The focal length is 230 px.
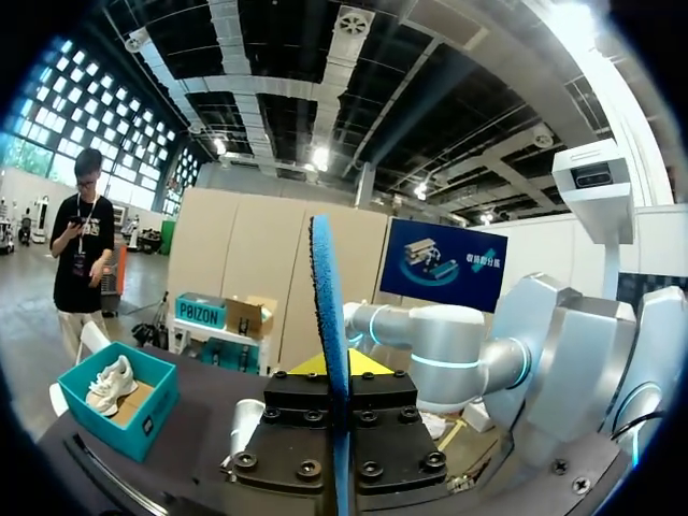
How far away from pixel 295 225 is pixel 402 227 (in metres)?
1.03

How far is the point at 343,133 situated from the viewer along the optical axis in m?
6.41

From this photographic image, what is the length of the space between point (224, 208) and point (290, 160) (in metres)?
6.44

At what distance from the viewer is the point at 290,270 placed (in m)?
2.18

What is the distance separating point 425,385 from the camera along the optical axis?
0.998 ft

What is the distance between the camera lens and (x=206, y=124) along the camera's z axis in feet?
19.99

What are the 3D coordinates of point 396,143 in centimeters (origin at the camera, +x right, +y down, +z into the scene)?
(149.7, -331.5, 554.0)

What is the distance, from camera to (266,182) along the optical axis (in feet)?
26.73

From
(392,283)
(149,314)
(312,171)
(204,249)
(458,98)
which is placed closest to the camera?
(392,283)

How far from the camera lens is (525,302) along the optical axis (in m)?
0.40

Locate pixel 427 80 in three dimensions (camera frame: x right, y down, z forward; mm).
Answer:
(1826, -3926, 3422)

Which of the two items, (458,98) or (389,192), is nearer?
(458,98)

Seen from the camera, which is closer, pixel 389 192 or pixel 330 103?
pixel 330 103

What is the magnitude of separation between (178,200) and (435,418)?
10157mm

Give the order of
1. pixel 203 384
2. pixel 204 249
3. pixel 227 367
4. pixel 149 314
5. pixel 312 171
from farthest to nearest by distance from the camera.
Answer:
pixel 312 171, pixel 149 314, pixel 204 249, pixel 227 367, pixel 203 384

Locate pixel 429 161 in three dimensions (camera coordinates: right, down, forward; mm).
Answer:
(2899, -3370, 6608)

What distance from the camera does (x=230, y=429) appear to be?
51.8 centimetres

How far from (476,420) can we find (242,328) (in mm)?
2322

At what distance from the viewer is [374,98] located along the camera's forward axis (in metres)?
4.63

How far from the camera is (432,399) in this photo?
11.54 inches

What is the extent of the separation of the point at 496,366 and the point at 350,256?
6.082ft

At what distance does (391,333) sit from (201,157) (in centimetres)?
1063.0

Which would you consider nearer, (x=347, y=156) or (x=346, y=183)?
(x=347, y=156)
